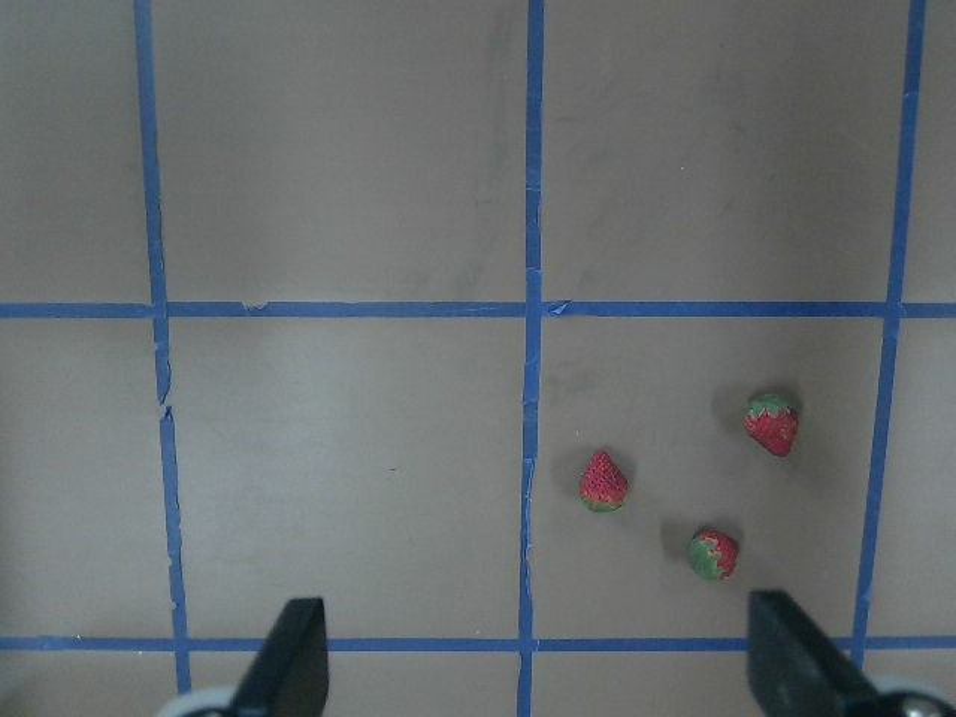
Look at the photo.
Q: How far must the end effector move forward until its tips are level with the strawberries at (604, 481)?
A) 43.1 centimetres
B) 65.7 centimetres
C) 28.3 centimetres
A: C)
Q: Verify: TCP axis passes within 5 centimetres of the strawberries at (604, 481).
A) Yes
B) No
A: B)
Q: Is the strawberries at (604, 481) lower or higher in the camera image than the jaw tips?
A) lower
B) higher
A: B)
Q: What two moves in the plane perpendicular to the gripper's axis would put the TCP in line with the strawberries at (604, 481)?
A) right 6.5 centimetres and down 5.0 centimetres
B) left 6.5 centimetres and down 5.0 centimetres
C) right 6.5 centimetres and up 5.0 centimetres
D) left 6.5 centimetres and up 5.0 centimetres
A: A)
